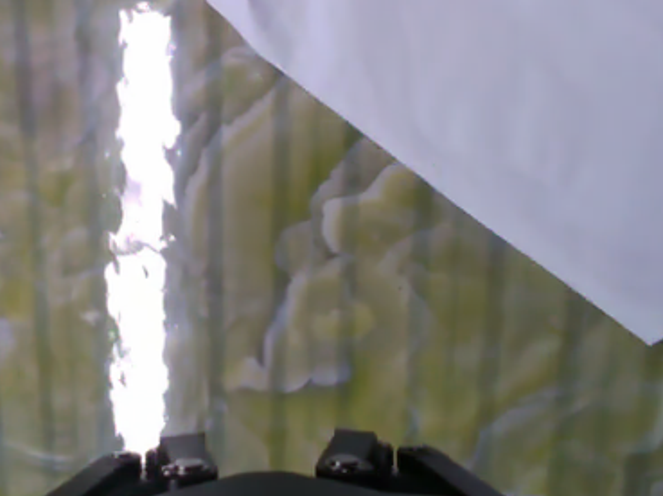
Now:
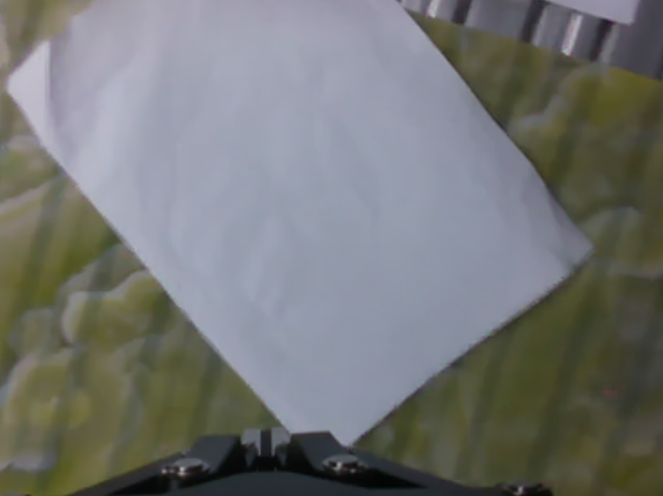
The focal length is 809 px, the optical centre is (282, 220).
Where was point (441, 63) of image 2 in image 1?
out of view
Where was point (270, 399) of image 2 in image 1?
[573, 282]
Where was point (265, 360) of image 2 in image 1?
[557, 235]
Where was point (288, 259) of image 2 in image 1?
[564, 114]
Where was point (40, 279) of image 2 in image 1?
[289, 194]
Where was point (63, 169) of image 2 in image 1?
[282, 72]
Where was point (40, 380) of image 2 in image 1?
[315, 295]
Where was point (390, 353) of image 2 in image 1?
out of view
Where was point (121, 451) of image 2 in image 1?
[414, 355]
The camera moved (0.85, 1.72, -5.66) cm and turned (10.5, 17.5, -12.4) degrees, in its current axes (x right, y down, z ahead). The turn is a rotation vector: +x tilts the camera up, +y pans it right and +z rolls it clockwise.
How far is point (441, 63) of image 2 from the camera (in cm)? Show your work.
Same point in image 1: out of view, so can't triangulate
Estimated depth ≈ 46.0 cm
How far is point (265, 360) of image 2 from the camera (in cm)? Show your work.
Same point in image 1: (557, 235)
Lens distortion: small
With the camera's turn undone = (557, 235) rotated by (-10.5, -17.5, 12.4) degrees = (280, 412)
Disparity in y = 412 - 360 = 52 px
Pixels from centre = 412 - 220 = 192 px
Depth = (focal length · move down - pixels from centre · move ahead) / disparity = (809 · 1.72 - 192 · (-5.66)) / 52 = (1391.48 - (-1086.72)) / 52 = 2478.2 / 52 = 47.7 cm
